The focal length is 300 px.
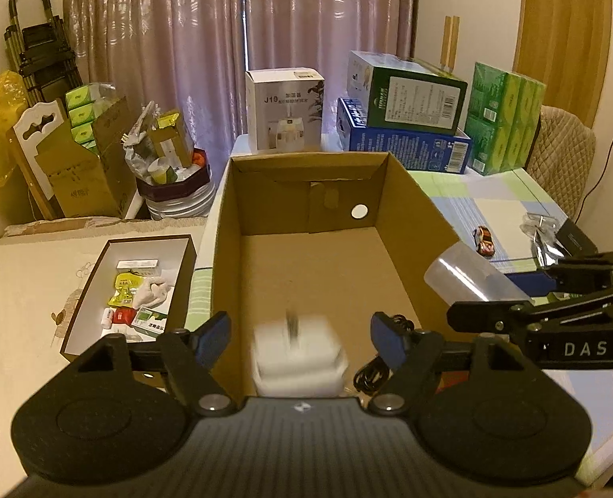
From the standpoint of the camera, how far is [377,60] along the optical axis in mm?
518

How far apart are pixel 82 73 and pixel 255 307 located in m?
1.825

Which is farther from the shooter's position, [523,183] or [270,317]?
[523,183]

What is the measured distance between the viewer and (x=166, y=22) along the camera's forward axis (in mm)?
1043

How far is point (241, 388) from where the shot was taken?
257mm

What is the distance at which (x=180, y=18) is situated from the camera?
1041 mm

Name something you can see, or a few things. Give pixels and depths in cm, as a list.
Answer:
- green box (405,94): 48.8 cm
- white humidifier carton (284,108): 51.0 cm

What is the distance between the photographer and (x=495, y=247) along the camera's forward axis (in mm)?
437

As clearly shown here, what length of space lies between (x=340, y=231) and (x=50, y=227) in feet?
3.729

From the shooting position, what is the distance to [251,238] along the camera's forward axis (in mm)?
429

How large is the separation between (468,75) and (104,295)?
4.321ft

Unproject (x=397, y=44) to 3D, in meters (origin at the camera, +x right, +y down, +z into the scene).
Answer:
(0.464, -1.021, 1.186)

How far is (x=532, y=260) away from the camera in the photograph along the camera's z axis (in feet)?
1.349

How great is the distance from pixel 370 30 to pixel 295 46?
1.274ft

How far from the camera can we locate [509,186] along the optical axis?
589mm

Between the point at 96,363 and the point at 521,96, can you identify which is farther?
the point at 521,96

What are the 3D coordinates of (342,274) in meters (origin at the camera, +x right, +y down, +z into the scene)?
(0.047, 0.033, 0.386)

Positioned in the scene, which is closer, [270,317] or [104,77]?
[270,317]
